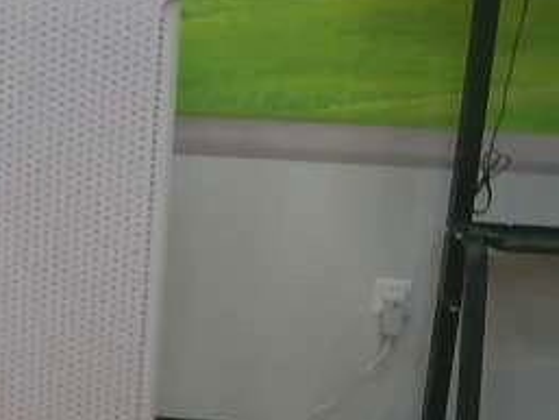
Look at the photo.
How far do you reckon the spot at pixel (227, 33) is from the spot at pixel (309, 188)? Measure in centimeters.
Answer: 38.5 centimeters.
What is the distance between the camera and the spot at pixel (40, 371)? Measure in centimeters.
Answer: 143.0 centimeters.
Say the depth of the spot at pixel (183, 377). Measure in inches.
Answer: 78.8 inches.
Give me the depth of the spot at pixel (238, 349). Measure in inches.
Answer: 78.8 inches.
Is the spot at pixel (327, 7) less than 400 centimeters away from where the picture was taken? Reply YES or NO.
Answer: YES.
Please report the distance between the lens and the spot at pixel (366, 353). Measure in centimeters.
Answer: 203.0 centimeters.
